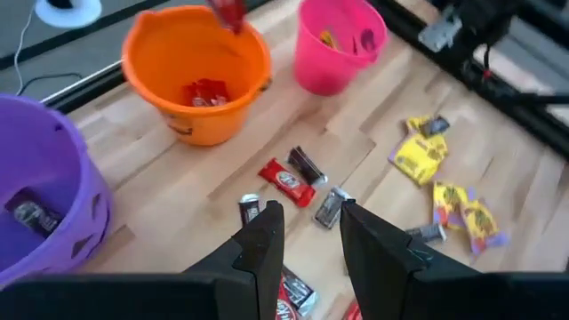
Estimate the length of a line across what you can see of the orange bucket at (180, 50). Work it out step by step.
Physical span ~ 16.4 cm
Edge pixels: (130, 30), (249, 103)
Span in the image = sqrt((249 - 130)**2 + (103 - 30)**2) = 140 px
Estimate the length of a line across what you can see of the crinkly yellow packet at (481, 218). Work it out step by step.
Physical span ~ 7.3 cm
Edge pixels: (475, 200), (490, 246)
Span in the image = sqrt((490 - 475)**2 + (246 - 200)**2) = 48 px
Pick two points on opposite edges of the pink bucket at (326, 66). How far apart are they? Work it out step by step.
Physical span ~ 13.9 cm
Edge pixels: (296, 48), (381, 48)
Span in the image = 381 - 296 = 85 px
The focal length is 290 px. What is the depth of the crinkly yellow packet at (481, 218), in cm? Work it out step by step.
Distance = focal length * physical span / span in the image = 290 * 7.3 / 48 = 44.1 cm
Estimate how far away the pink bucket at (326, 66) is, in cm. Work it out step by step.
Distance = focal length * physical span / span in the image = 290 * 13.9 / 85 = 47.4 cm
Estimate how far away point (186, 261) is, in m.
0.361
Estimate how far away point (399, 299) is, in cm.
6.2
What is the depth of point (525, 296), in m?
0.035
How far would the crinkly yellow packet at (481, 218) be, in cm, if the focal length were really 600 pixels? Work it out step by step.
Distance = focal length * physical span / span in the image = 600 * 7.3 / 48 = 91.2 cm
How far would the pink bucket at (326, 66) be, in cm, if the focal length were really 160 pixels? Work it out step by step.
Distance = focal length * physical span / span in the image = 160 * 13.9 / 85 = 26.2 cm
